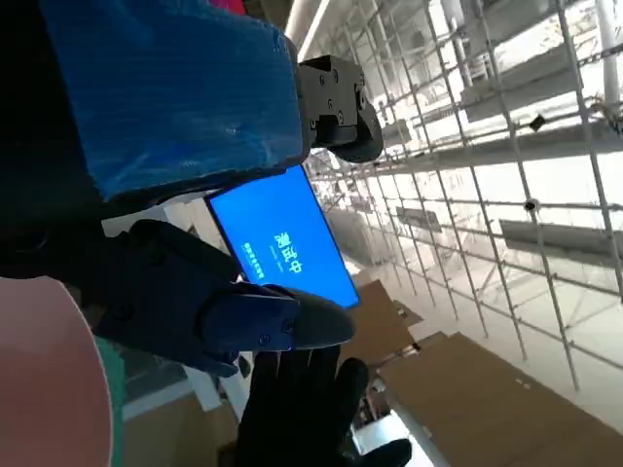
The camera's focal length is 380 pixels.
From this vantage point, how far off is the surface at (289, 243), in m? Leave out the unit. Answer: 1.348
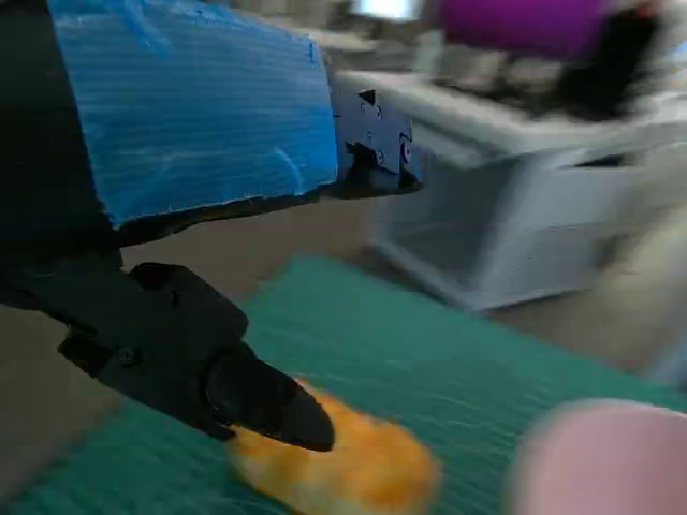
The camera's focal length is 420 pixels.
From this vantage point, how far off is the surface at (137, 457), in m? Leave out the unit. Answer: 0.239
